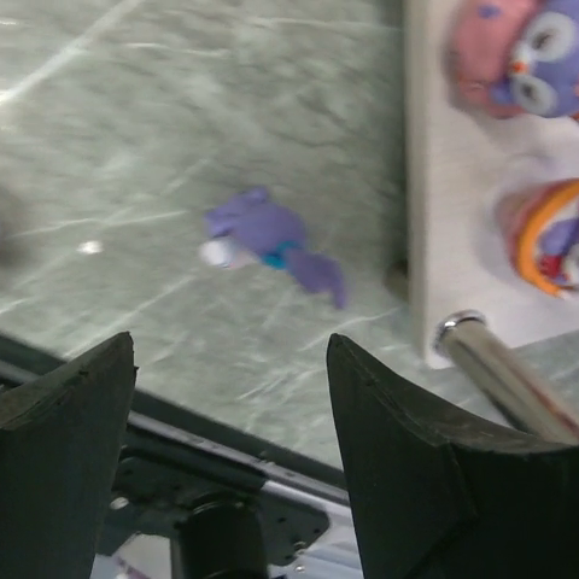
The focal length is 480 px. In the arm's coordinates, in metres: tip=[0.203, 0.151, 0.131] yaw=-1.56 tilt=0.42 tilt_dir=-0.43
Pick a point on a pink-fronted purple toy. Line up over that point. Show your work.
Pink-fronted purple toy: at (487, 24)
Where the gripper would land: (196, 213)
Gap right in the picture ≈ 0.092 m
Gap up in the picture ≈ 0.089 m
Picture right, in the arm's axes = (cos(yaw), sin(yaw)) = (cos(-1.56), sin(-1.56)) = (0.011, -1.000)
Picture up, in the arm's axes = (-sin(yaw), cos(yaw)) = (1.000, 0.011)
Move = gap right · picture right + gap up · picture up = 0.092 · (0.011, -1.000) + 0.089 · (1.000, 0.011) = (0.090, -0.091) m
Target = tip + move = (0.203, 0.151) + (0.090, -0.091) = (0.293, 0.060) m
Distance to move = √(0.090² + (-0.091)²) = 0.128 m
Lined up before moving (within 0.02 m)? 0.128 ≥ 0.02, so no
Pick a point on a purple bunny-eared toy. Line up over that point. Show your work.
Purple bunny-eared toy: at (265, 228)
Where the gripper would land: (196, 213)
Gap right in the picture ≈ 0.028 m
Gap up in the picture ≈ 0.008 m (measured in the arm's xy plane; from this camera angle, the point appears below the landing spot)
Picture right, in the arm's axes = (cos(yaw), sin(yaw)) = (cos(-1.56), sin(-1.56)) = (0.011, -1.000)
Picture up, in the arm's axes = (-sin(yaw), cos(yaw)) = (1.000, 0.011)
Move = gap right · picture right + gap up · picture up = 0.028 · (0.011, -1.000) + 0.008 · (1.000, 0.011) = (0.008, -0.028) m
Target = tip + move = (0.203, 0.151) + (0.008, -0.028) = (0.211, 0.123) m
Distance to move = √(0.008² + (-0.028)²) = 0.029 m
Lined up before moving (within 0.02 m)? 0.029 ≥ 0.02, so no
